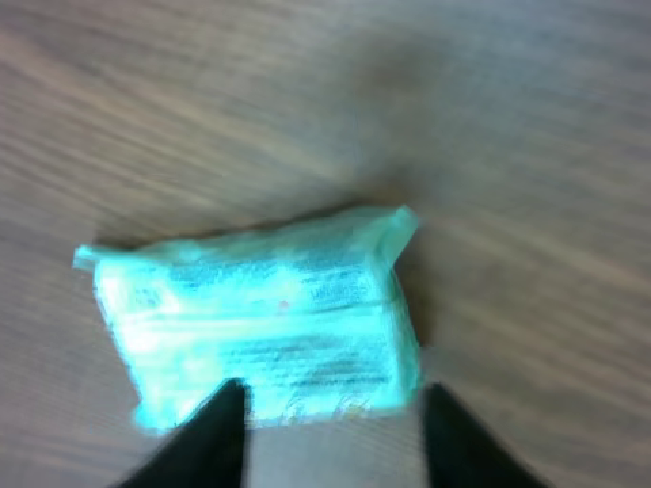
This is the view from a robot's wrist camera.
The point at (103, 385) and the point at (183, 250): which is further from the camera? the point at (103, 385)
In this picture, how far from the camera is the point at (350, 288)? around 13.5cm
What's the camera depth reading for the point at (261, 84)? around 15.3cm
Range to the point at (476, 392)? around 17.6cm
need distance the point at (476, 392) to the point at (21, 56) around 21.5cm
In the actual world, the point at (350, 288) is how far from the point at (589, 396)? around 11.4cm
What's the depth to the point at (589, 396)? around 16.9cm
